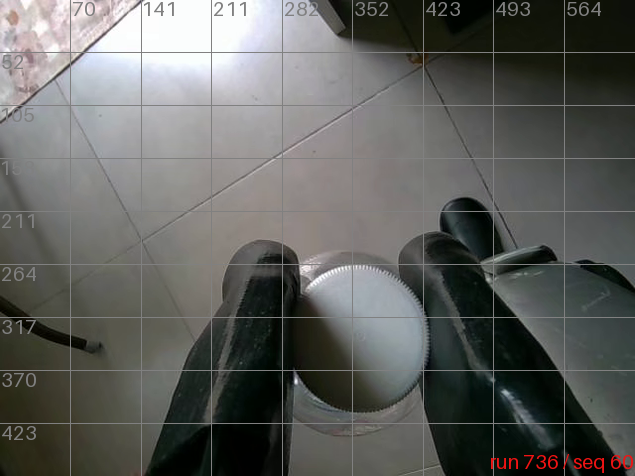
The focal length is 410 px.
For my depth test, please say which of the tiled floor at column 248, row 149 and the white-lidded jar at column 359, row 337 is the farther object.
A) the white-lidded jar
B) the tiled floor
B) the tiled floor
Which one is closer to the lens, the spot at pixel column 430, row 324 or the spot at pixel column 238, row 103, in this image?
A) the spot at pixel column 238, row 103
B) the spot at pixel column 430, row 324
B) the spot at pixel column 430, row 324
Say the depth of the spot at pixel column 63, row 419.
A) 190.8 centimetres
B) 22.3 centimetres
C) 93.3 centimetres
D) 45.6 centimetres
C) 93.3 centimetres
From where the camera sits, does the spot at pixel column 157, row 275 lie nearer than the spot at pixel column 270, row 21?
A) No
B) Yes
A) No
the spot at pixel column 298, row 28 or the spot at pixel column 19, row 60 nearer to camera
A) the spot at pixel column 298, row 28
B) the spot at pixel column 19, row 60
A) the spot at pixel column 298, row 28
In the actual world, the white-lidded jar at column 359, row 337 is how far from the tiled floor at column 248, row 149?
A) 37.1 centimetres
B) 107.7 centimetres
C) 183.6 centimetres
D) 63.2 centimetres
D) 63.2 centimetres
